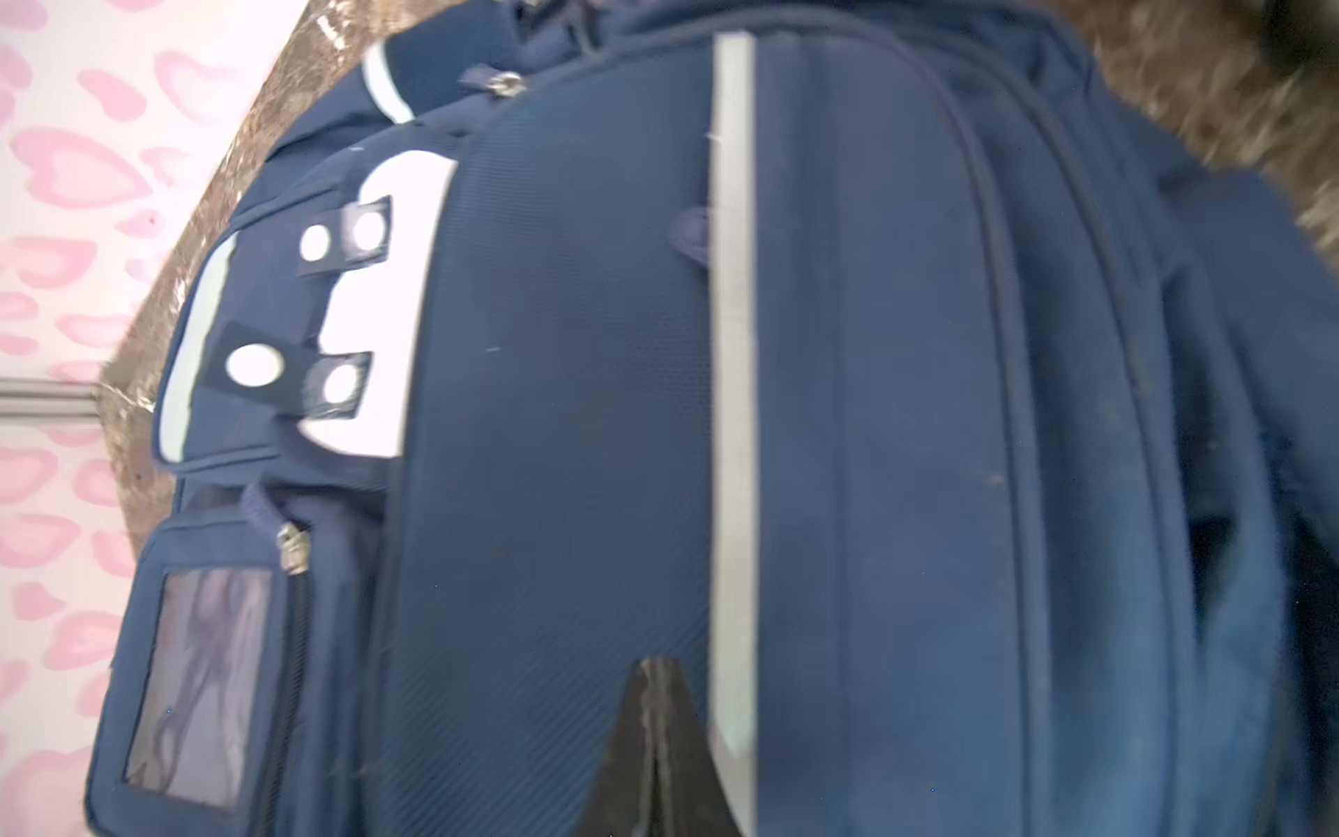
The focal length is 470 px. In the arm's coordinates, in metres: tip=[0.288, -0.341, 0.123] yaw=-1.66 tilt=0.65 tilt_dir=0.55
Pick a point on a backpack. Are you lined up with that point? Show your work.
Backpack: at (750, 341)
Spot straight below the gripper: (681, 651)
Gap right in the image ≈ 0.015 m
Gap up in the image ≈ 0.067 m
Image right, in the arm's axes = (cos(yaw), sin(yaw)) = (cos(-1.66), sin(-1.66)) = (-0.089, -0.996)
Image up, in the arm's axes = (-sin(yaw), cos(yaw)) = (0.996, -0.089)
Move = gap right * image right + gap up * image up = 0.015 * (-0.089, -0.996) + 0.067 * (0.996, -0.089) = (0.065, -0.021) m
New position = tip + move = (0.288, -0.341) + (0.065, -0.021) = (0.353, -0.362) m
Length of the move = sqrt(0.065^2 + (-0.021)^2) = 0.068 m
Lined up (within 0.02 m)? 0.068 >= 0.02, so no
